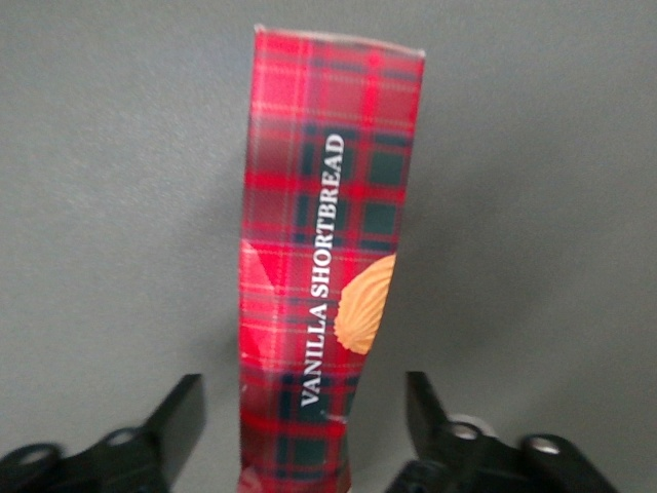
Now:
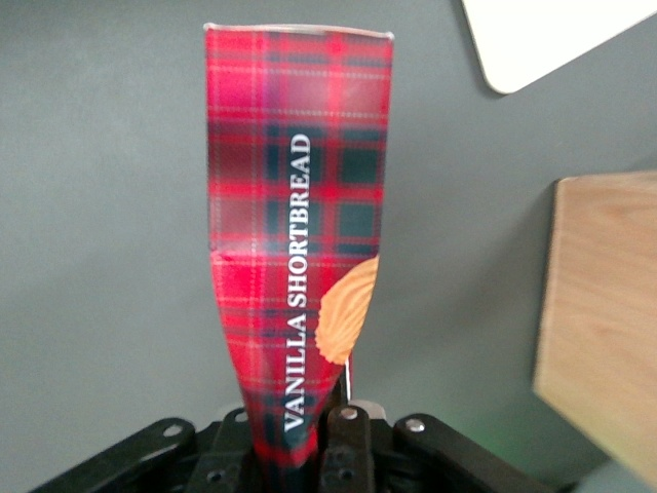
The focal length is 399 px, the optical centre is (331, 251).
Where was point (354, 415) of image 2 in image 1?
on the gripper
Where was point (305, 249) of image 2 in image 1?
moved
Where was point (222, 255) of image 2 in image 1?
moved
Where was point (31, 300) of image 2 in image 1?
out of view
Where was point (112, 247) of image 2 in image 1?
[69, 404]
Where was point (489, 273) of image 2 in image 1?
out of view
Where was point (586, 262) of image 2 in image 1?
out of view
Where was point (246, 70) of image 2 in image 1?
moved
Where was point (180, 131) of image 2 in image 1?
[161, 126]
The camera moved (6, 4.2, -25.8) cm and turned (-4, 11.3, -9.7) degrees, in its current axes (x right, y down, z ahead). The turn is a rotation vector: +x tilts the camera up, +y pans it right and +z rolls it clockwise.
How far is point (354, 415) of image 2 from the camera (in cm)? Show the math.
Match in image 1: it moves with the camera, so can't triangulate
Depth ~ 11.6 cm
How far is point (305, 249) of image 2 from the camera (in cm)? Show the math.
Match in image 1: it moved, so can't triangulate
Depth ~ 8.6 cm
